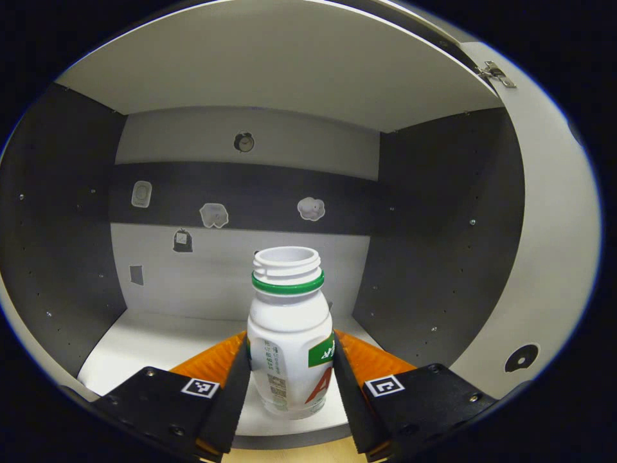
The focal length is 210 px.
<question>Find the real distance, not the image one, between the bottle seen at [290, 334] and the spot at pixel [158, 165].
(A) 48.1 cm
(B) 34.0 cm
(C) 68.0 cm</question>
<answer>B</answer>
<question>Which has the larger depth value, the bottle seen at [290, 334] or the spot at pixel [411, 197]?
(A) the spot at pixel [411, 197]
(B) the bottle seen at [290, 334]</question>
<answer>A</answer>
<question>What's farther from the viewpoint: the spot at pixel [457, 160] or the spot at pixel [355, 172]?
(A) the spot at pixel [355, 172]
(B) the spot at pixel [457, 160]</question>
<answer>A</answer>
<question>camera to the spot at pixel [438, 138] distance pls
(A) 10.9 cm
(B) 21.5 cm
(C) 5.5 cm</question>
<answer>B</answer>
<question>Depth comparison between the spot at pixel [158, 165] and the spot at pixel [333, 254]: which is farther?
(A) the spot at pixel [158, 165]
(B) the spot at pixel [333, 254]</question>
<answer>B</answer>
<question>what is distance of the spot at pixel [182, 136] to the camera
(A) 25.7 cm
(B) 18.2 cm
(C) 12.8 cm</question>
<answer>A</answer>
